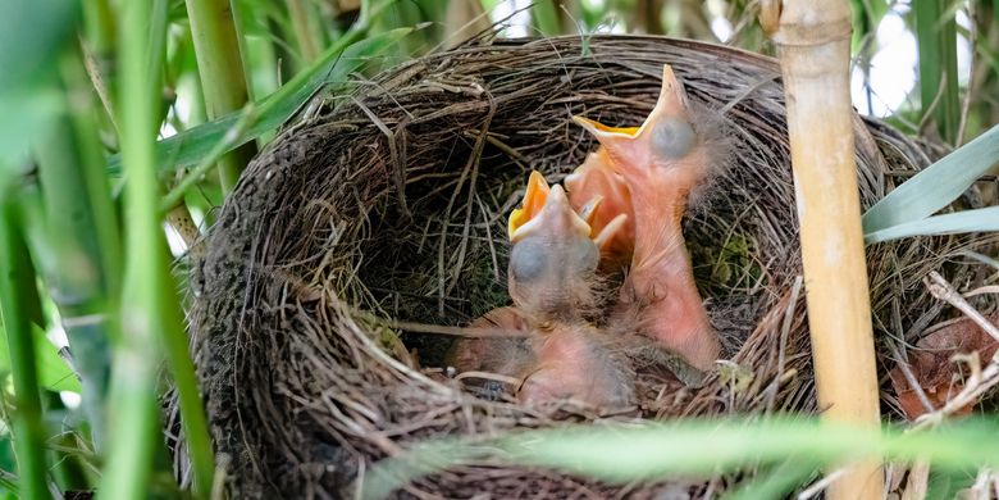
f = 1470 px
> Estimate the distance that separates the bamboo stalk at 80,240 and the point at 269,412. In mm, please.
~115mm
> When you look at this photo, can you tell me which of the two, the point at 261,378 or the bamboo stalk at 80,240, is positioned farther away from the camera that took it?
the point at 261,378
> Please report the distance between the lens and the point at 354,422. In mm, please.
~354mm
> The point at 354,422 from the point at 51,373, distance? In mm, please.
~76mm
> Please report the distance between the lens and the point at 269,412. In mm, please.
~351mm
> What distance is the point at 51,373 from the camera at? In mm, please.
~359mm
